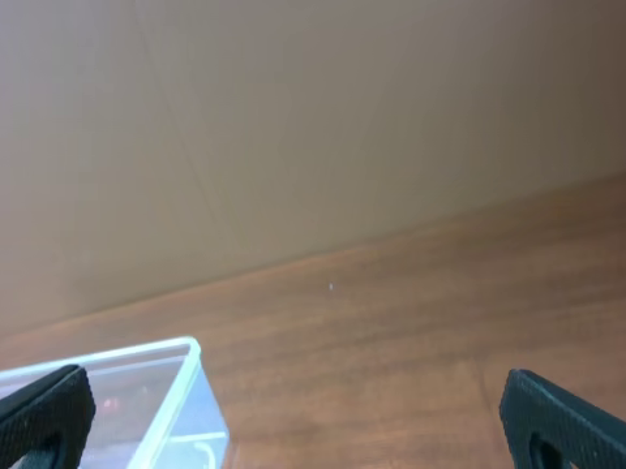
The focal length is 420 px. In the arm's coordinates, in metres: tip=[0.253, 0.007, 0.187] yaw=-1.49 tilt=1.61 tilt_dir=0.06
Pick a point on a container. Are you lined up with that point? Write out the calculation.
Container: at (159, 429)
Going straight down, the gripper lands: below the picture
Offset right in the picture ≈ -0.123 m
Offset up in the picture ≈ 0.116 m
Picture right, in the arm's axes = (cos(yaw), sin(yaw)) = (cos(-1.49), sin(-1.49)) = (0.081, -0.997)
Picture up, in the arm's axes = (-sin(yaw), cos(yaw)) = (0.997, 0.081)
Move = offset right × picture right + offset up × picture up = -0.123 × (0.081, -0.997) + 0.116 × (0.997, 0.081) = (0.106, 0.132) m
Goal = tip + move = (0.253, 0.007) + (0.106, 0.132) = (0.359, 0.139) m
Distance to move = √(0.106² + 0.132²) = 0.169 m
Lined up (within 0.02 m)? 0.169 ≥ 0.02, so no
